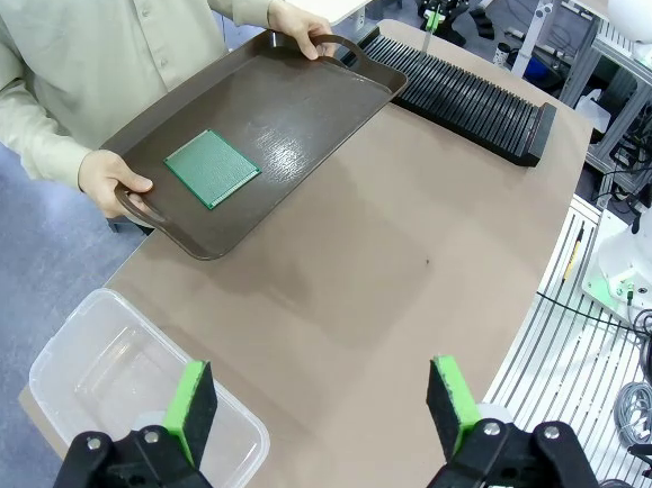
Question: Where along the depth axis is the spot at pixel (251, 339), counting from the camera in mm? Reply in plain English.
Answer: It's roughly 581 millimetres from the lens.

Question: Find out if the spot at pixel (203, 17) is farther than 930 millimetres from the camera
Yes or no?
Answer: no

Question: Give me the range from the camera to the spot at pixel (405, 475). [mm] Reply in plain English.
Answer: It's 494 millimetres away.

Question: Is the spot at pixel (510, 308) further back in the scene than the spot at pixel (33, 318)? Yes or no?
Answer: no

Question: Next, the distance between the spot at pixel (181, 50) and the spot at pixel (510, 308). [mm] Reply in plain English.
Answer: About 677 millimetres.

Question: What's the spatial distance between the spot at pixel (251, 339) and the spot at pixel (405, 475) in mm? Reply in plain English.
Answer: I'd say 298 millimetres.

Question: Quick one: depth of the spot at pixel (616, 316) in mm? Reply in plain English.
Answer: The camera is 725 millimetres from the spot at pixel (616, 316).

